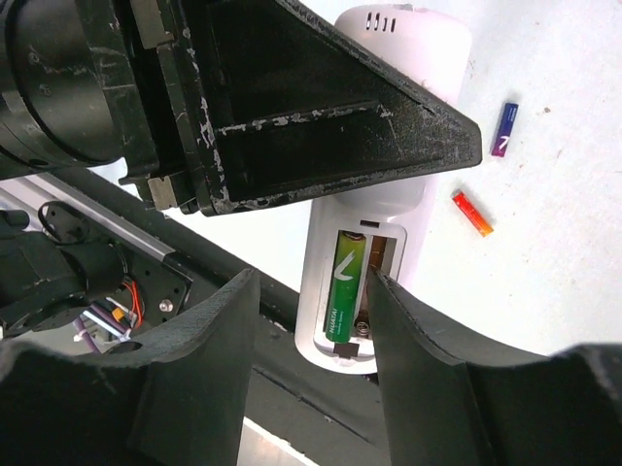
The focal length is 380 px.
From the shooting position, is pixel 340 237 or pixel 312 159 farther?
pixel 340 237

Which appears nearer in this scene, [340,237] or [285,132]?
[285,132]

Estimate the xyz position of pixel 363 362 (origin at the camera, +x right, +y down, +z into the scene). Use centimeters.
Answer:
(2.0, 5.3, 15.8)

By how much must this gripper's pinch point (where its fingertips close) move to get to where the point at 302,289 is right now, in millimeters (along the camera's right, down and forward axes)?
(-4, 6, 10)

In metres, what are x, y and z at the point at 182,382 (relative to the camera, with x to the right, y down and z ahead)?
(-0.023, 0.026, 0.066)

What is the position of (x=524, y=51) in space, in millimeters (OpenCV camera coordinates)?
(167, -147, 301)

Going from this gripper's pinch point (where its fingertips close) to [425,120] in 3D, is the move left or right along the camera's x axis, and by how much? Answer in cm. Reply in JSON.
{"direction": "right", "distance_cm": 3.4}

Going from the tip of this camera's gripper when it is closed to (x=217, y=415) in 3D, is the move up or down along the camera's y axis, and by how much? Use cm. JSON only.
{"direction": "down", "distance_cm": 2.5}

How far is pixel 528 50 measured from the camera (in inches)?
11.81

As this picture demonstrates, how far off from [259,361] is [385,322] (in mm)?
325

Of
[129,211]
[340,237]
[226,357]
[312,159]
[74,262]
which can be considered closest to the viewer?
[226,357]

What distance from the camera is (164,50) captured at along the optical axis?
10.1cm

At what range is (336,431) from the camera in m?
0.398

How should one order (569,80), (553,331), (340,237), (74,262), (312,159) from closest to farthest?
(312,159) < (340,237) < (569,80) < (553,331) < (74,262)

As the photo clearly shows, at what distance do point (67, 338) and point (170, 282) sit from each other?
0.194m

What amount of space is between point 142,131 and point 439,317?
94 mm

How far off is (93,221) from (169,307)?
133 millimetres

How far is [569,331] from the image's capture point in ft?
1.067

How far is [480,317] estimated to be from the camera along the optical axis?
34.3 cm

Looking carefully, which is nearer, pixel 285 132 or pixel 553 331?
pixel 285 132

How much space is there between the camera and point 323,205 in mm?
141

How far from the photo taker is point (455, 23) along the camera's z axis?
0.390 feet

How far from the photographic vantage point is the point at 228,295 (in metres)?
0.113

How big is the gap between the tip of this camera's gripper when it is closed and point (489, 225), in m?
0.230

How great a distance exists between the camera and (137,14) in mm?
100

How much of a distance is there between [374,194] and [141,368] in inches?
3.86

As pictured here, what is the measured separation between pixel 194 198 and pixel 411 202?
7.3 centimetres
